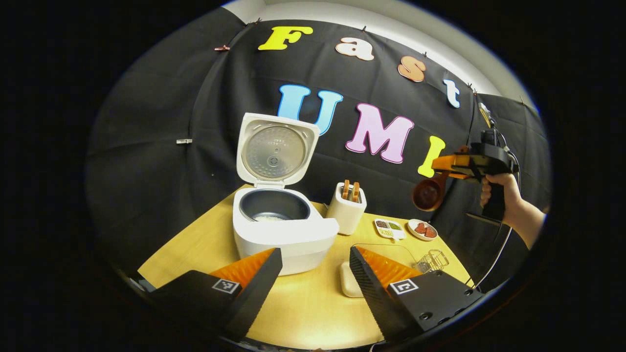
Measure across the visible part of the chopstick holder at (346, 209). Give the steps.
Real size: about 12.9 cm
Edge pixels: (330, 201), (363, 213)
Size in pixels = sqrt((363 - 330)^2 + (213 - 201)^2) = 35 px
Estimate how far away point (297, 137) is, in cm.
45.7
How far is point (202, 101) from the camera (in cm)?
62.0
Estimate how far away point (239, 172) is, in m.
0.44
